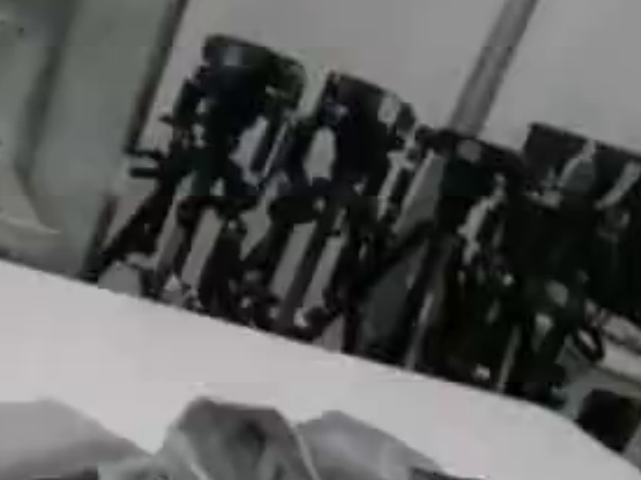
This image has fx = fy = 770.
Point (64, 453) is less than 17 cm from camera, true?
no
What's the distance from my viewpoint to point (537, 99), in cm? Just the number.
216.3
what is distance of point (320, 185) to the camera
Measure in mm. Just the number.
1381
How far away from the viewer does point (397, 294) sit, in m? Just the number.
1.603
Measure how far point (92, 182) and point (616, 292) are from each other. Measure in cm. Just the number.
136.5
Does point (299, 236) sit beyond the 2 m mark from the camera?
no
